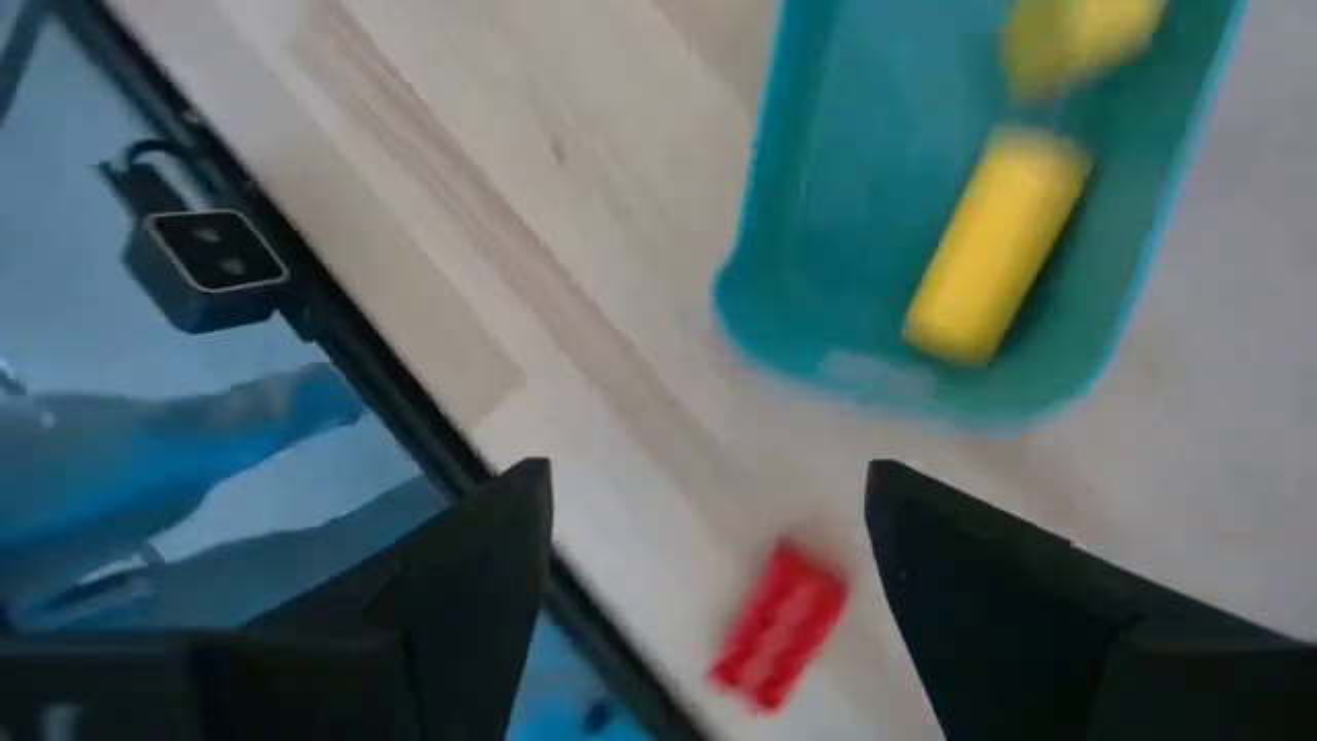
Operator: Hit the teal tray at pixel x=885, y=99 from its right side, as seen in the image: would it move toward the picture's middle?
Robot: yes
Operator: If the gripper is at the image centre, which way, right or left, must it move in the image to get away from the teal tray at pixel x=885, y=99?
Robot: left
